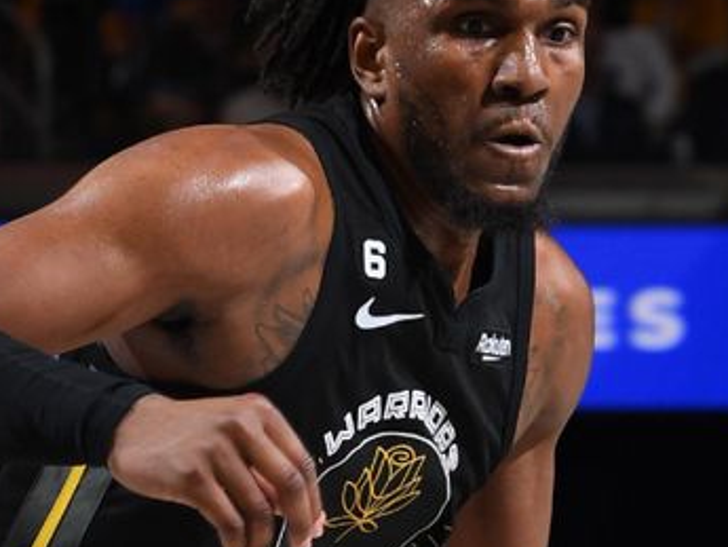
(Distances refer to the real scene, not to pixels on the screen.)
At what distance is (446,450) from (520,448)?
259 millimetres

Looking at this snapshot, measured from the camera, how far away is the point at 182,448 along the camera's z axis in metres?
3.02

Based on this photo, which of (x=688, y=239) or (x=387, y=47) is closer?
(x=387, y=47)

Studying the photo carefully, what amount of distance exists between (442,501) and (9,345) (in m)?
0.83

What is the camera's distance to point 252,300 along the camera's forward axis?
3698 mm

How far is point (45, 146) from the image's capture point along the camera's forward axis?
505 inches

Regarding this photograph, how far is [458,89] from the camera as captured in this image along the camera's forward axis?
3783 mm

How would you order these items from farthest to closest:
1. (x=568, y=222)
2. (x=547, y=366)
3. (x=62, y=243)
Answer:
(x=568, y=222), (x=547, y=366), (x=62, y=243)

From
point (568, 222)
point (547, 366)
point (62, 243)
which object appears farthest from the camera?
point (568, 222)

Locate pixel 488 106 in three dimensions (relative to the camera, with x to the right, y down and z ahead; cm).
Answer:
(14, -19, 377)

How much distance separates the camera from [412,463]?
3.90 meters

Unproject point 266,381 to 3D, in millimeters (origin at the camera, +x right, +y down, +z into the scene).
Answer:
(-108, 119, 3743)

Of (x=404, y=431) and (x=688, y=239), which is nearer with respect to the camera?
(x=404, y=431)

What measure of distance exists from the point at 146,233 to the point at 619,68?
383 inches

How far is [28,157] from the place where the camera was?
12.6 m

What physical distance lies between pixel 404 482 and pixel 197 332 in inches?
13.6

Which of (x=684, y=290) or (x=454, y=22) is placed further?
(x=684, y=290)

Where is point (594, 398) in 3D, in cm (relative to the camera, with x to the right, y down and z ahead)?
(86, 47, 1267)

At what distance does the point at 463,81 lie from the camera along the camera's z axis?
3.78 meters

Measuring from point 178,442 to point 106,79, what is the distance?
33.0 feet

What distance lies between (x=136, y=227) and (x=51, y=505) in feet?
1.58

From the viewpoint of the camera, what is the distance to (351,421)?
380 cm

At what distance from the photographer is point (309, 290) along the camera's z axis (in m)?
3.76
